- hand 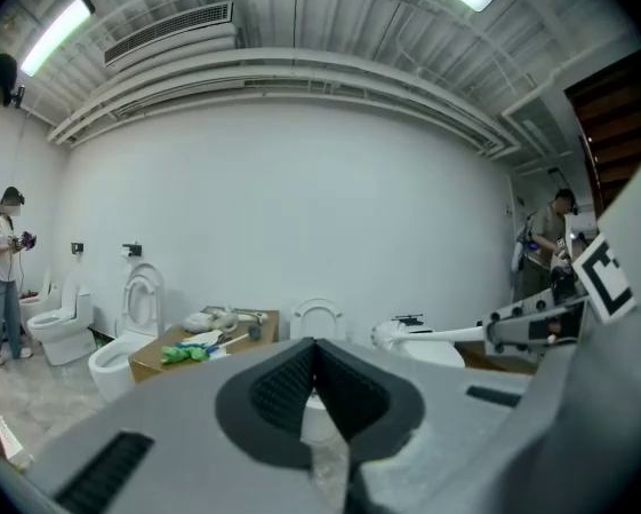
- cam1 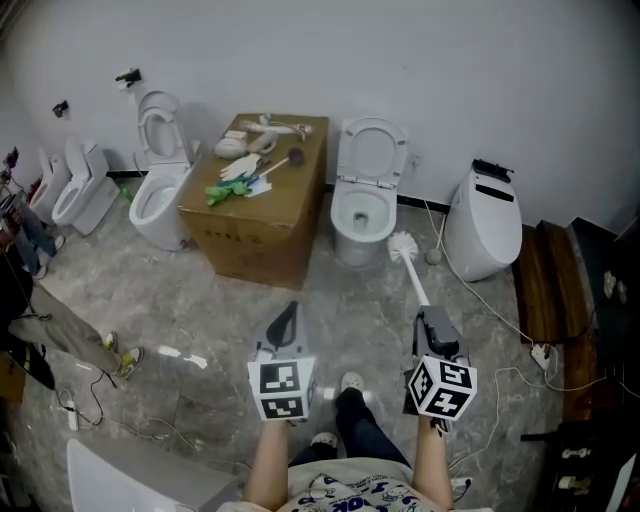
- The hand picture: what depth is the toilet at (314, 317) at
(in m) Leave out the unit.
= 1.09
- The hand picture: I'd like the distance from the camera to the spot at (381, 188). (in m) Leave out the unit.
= 1.39
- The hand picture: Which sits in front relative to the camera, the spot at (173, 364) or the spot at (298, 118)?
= spot at (173, 364)
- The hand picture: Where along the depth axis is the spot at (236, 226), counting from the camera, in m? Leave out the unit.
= 1.23
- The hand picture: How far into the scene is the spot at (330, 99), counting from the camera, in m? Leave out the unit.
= 1.23
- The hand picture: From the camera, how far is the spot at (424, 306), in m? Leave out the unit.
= 1.46
